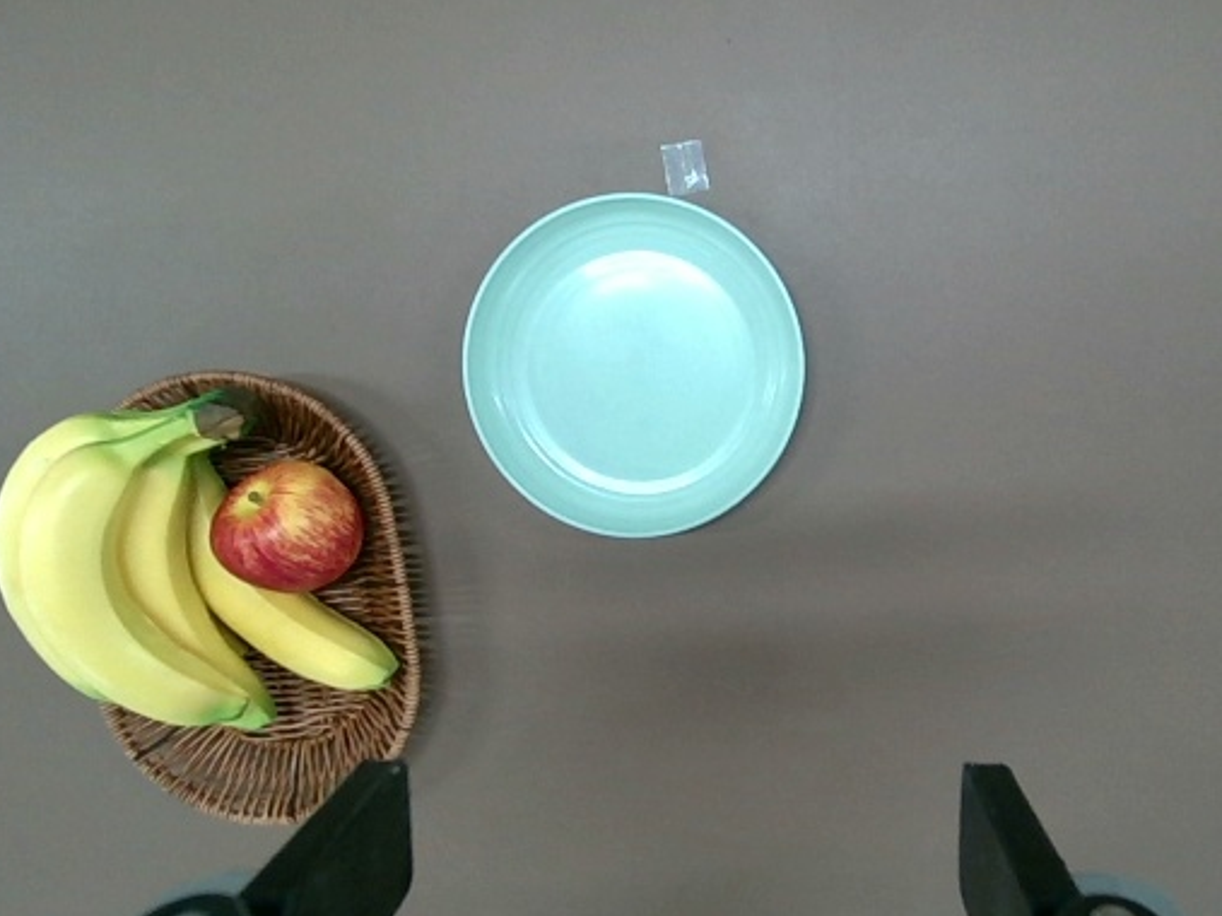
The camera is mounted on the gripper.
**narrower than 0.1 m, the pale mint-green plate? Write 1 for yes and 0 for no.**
0

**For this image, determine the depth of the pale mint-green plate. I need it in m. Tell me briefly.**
The estimated depth of the pale mint-green plate from the camera is 0.552 m.

